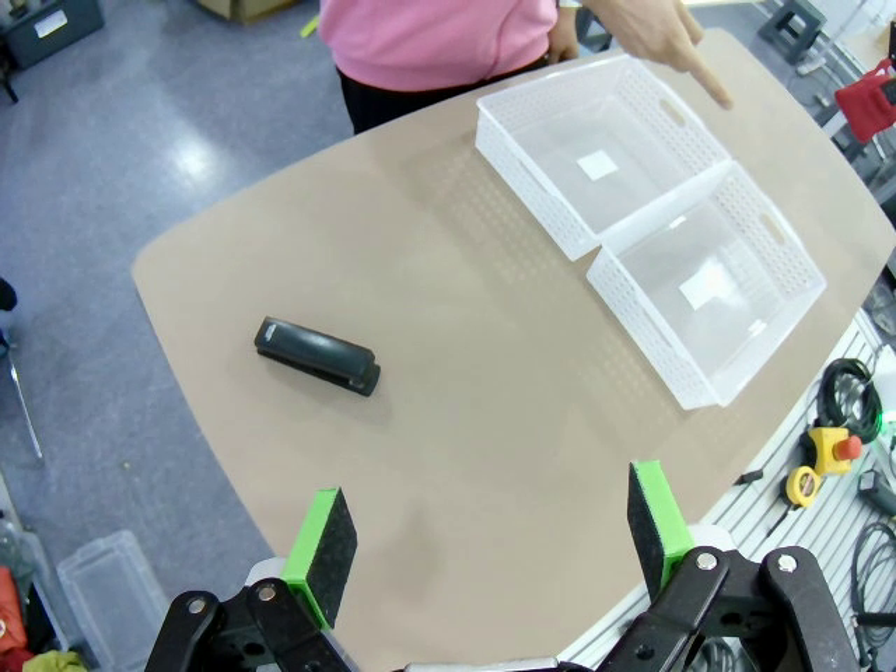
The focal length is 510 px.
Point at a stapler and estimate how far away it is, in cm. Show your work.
Location: (318, 354)
Edges: (259, 330), (378, 377)
Span in the image = √((378 - 259)² + (377 - 330)²) = 128 px
Real span ≈ 11.9 cm
Depth = focal length × real span / span in the image = 510 × 11.9 / 128 = 47.4 cm
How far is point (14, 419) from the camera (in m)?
1.175
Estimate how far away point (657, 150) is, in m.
0.656
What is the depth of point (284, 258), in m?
0.514
